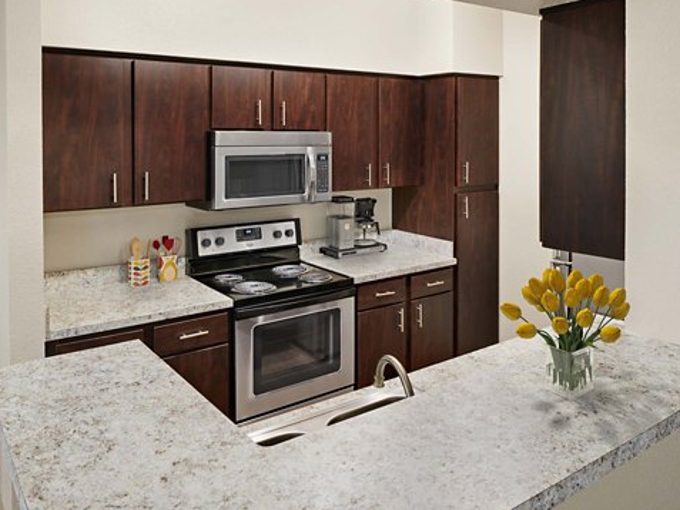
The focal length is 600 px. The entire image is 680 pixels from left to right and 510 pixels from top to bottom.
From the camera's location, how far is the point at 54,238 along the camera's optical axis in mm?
3124

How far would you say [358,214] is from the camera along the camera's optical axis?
13.9 feet

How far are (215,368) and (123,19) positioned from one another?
1819 millimetres

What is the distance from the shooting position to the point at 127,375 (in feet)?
4.25

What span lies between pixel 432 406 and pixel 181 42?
2.67 m

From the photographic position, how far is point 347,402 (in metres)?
1.85

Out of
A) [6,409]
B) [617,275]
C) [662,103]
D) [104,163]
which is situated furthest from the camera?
[104,163]

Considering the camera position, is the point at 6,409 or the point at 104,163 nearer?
the point at 6,409

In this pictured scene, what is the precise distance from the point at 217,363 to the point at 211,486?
223cm

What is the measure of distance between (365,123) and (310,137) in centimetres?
51

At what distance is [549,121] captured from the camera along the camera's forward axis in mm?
1798

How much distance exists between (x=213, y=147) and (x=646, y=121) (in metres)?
2.21

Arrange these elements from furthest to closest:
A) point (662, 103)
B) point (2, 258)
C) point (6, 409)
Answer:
1. point (2, 258)
2. point (662, 103)
3. point (6, 409)

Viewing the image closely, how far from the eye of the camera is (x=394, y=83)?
403 cm

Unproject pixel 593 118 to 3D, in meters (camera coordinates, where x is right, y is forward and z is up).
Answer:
(0.72, 1.71, 0.38)

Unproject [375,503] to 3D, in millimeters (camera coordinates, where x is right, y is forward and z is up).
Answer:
(51, 868, -358)

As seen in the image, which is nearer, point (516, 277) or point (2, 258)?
point (2, 258)

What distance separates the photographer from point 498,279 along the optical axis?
438cm

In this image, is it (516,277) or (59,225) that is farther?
(516,277)

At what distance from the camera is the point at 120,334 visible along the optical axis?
2701 millimetres

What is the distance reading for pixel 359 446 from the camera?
41.3 inches

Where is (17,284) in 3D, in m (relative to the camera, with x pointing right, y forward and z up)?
(-1.24, 2.29, -0.11)

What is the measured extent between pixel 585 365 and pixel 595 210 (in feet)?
1.98
